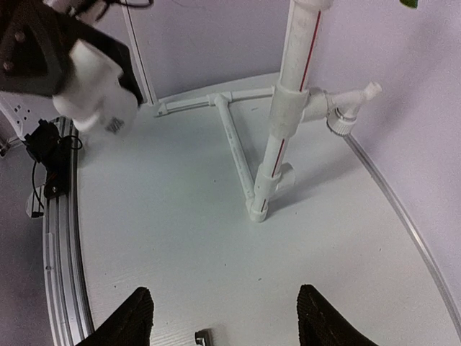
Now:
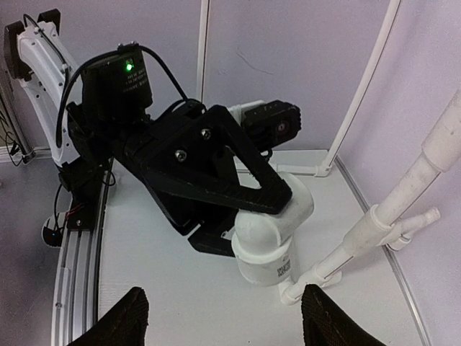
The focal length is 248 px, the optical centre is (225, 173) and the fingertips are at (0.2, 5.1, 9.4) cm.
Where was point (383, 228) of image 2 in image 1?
[292, 95]
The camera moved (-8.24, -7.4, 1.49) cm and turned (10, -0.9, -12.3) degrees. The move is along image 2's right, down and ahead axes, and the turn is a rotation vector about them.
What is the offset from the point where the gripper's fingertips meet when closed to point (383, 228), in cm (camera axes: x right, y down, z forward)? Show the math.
Same point in image 1: (292, 95)
Lens distortion: too large to triangulate
Estimated depth: about 21.1 cm
Right of the camera: about 15.9 cm
Down from the camera: about 5.5 cm
Offset = (right, down, depth) - fingertips = (15.9, 5.5, 21.1) - (0.2, 5.1, 9.4) = (15.7, 0.4, 11.7) cm
Between the fingers? no
